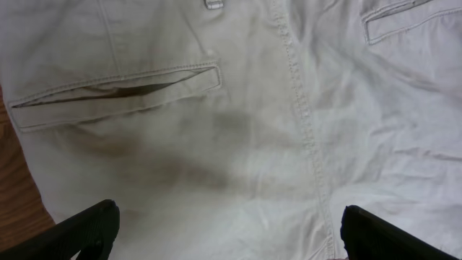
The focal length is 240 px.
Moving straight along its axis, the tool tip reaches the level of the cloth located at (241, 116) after 5.1 inches.
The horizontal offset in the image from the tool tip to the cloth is 0.4 inches right.
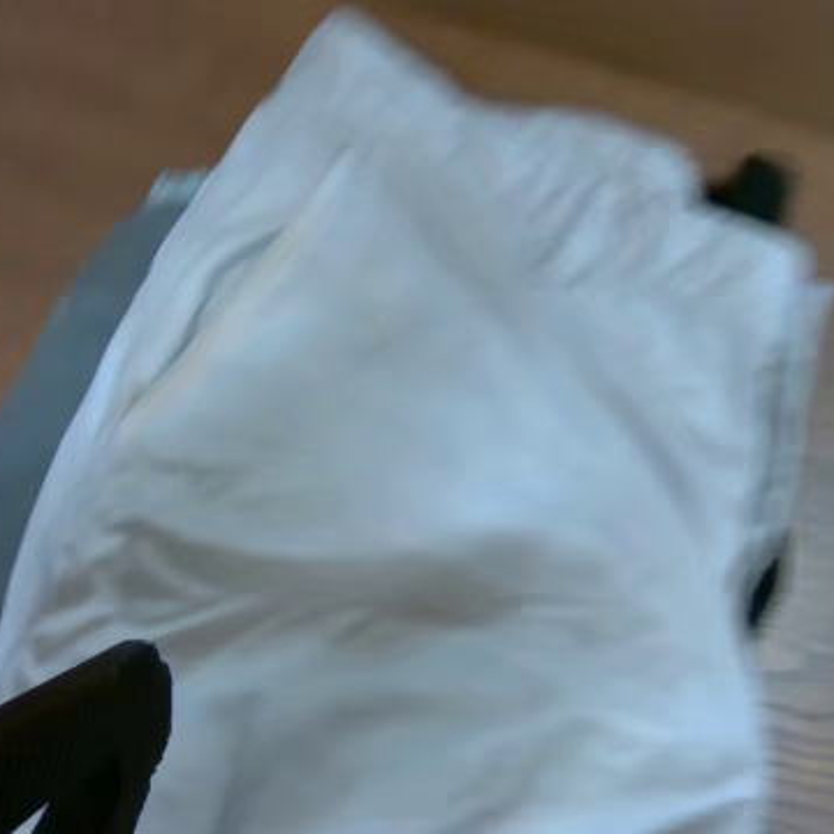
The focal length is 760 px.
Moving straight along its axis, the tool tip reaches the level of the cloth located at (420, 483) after 6.4 inches.
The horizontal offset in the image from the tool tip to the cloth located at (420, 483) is 1.5 inches left.
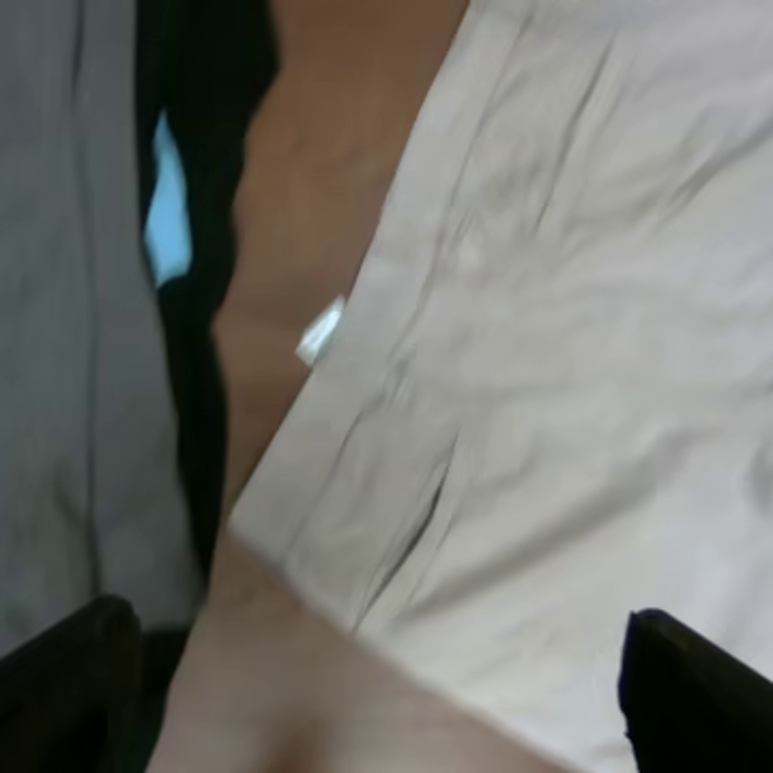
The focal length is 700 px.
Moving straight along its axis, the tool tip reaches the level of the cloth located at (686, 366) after 13.2 inches.
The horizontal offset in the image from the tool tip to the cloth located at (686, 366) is 7.5 inches right.
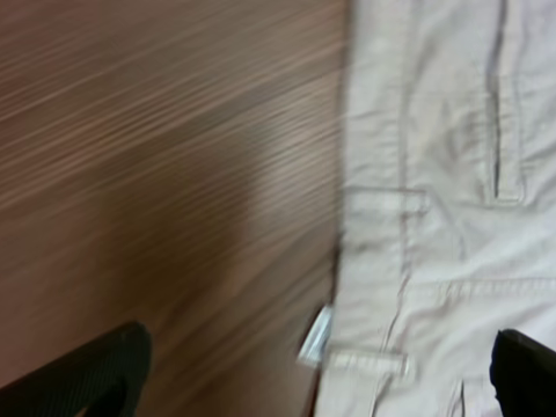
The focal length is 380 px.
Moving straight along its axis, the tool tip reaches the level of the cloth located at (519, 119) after 7.6 inches.
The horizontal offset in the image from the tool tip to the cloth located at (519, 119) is 5.4 inches right.
